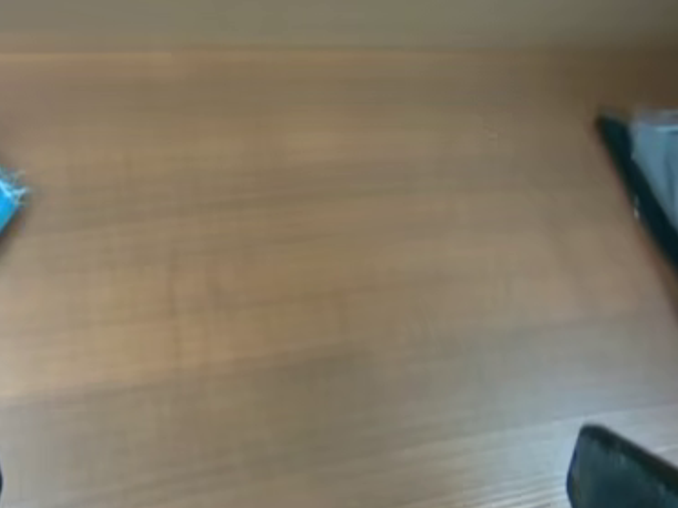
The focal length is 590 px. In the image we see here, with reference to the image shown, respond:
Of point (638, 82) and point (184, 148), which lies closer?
point (184, 148)

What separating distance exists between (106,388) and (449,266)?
0.305 m

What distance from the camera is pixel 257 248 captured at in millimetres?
500

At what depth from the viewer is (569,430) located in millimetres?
471

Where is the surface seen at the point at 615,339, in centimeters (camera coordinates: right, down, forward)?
(23.8, 7.4, 53.3)

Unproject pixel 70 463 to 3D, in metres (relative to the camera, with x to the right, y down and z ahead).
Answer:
(-0.173, 0.135, 0.367)

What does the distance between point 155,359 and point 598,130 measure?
0.567m

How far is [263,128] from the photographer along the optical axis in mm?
586

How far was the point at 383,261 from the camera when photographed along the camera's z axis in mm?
524

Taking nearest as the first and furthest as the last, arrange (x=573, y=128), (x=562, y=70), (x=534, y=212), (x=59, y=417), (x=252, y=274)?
1. (x=59, y=417)
2. (x=252, y=274)
3. (x=534, y=212)
4. (x=573, y=128)
5. (x=562, y=70)

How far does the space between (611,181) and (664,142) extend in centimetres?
8.8

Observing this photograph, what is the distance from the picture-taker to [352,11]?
656mm

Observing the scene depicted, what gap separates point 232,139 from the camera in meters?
0.568

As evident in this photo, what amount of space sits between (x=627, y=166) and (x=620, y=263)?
14.0 cm

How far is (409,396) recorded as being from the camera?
1.491ft

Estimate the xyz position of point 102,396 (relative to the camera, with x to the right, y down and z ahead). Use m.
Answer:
(-0.164, 0.098, 0.397)

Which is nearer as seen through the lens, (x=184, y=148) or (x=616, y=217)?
(x=184, y=148)

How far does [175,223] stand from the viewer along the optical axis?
495mm

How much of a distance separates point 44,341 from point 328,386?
20.9 centimetres

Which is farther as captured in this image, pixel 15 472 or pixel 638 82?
pixel 638 82

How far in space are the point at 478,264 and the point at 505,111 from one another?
0.770 ft

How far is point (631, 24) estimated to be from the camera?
2.631 ft

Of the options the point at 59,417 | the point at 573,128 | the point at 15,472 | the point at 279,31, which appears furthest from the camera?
the point at 573,128
